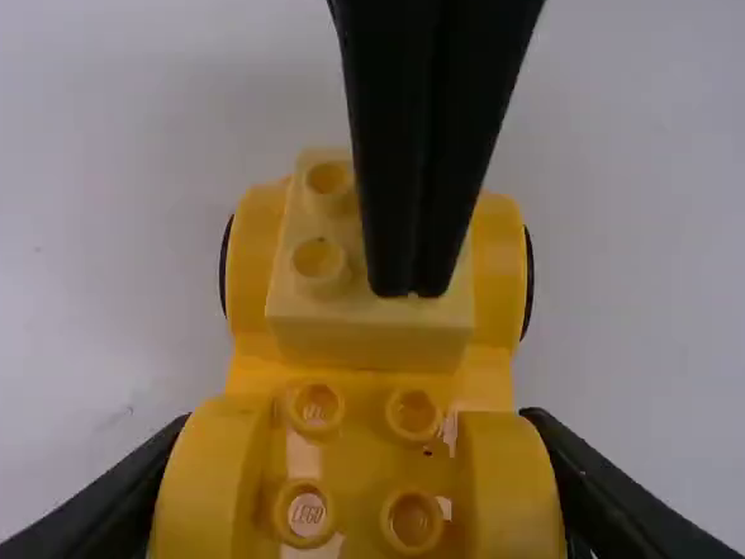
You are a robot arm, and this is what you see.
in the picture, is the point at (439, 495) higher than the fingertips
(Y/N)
N.
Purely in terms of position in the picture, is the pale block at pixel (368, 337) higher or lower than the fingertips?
In the picture, the pale block at pixel (368, 337) appears higher than the fingertips.
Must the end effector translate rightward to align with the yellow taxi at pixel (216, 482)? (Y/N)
N.
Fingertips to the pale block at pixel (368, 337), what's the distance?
I estimate 0.027m.
